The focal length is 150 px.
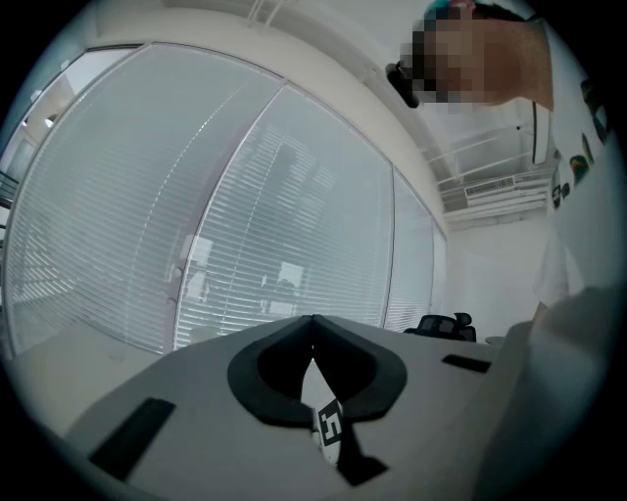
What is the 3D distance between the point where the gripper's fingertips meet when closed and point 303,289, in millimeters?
492

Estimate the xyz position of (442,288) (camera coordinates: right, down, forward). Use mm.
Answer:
(1923, 586, 1760)

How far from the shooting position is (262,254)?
51.2 centimetres

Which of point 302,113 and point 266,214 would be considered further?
point 302,113

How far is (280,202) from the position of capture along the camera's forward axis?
1.856 feet

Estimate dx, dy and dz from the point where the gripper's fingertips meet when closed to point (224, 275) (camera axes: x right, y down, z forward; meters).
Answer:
(-0.299, 0.033, 0.328)

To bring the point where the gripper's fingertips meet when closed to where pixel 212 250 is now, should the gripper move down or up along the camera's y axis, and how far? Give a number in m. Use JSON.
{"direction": "up", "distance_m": 0.047}

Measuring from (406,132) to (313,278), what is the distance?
7.993 ft

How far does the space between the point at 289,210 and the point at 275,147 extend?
1.002ft

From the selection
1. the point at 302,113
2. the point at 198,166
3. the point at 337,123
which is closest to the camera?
the point at 198,166

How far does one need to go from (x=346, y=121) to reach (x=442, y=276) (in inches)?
91.36

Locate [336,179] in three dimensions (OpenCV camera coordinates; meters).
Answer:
(0.122, -0.372, 0.739)

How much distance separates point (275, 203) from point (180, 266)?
40.0 centimetres

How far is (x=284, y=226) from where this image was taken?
1.857ft

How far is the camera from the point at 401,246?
1031mm

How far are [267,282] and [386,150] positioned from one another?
143.5cm

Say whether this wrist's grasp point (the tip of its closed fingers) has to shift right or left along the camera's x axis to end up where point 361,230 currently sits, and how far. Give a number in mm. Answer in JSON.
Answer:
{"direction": "right", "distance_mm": 257}

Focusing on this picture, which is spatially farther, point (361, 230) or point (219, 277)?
point (361, 230)

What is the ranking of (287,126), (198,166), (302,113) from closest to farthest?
(198,166)
(287,126)
(302,113)

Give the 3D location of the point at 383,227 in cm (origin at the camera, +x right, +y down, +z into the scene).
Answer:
(46.9, -14.6, 93.1)

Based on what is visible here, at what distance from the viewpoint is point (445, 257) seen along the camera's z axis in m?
1.93

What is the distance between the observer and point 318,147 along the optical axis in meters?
0.70

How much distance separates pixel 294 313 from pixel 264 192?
0.49 meters

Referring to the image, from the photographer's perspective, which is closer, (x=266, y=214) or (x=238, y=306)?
(x=238, y=306)

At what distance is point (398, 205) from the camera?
1.07 m

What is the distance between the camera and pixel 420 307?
47.93 inches

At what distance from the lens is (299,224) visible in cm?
60.1
